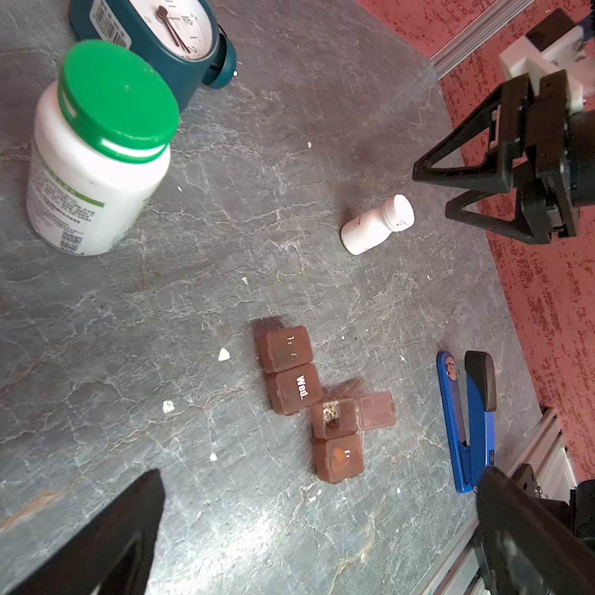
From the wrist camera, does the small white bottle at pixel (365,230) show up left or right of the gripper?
Easy: right.
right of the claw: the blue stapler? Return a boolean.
true
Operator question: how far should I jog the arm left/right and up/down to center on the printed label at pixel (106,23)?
Jog 0.128 m to the left and 0.135 m up.
